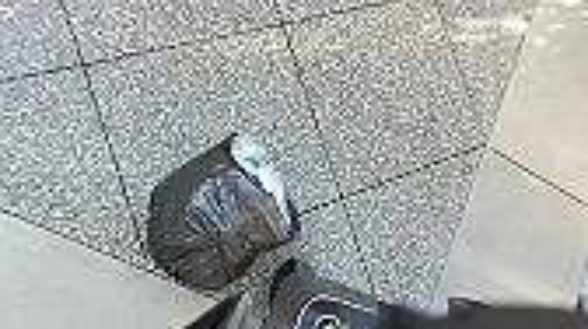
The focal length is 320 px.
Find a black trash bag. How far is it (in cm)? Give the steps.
Position in the image: (222, 218)
Opposite edges: (154, 259), (279, 175)
Span in pixels = √((279 − 154)² + (259 − 175)²) = 151 px
Actual span ≈ 35.7 cm
Depth = focal length × actual span / span in pixels = 320 × 35.7 / 151 = 75.7 cm
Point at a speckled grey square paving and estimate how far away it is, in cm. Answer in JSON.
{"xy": [61, 190], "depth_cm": 76.4}
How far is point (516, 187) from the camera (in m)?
1.138
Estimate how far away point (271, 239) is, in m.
0.734
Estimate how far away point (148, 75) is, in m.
0.864
